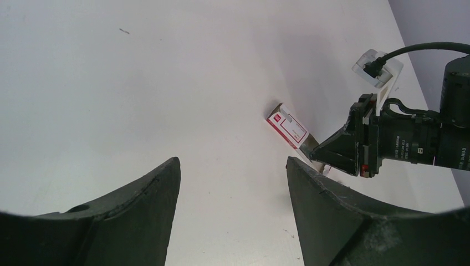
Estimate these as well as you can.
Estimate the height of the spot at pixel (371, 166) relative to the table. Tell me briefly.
Its height is 10.3 cm.
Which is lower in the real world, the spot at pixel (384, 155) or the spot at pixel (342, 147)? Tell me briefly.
The spot at pixel (342, 147) is lower.
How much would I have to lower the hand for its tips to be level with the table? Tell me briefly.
The drop is 16.5 cm.
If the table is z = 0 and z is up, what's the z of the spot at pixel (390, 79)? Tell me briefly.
Its height is 15.8 cm.
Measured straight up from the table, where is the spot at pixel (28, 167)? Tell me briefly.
Its height is 0.0 cm.
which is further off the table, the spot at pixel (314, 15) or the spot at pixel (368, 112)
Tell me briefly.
The spot at pixel (368, 112) is higher.
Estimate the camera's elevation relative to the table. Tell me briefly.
It's 30.0 cm up.
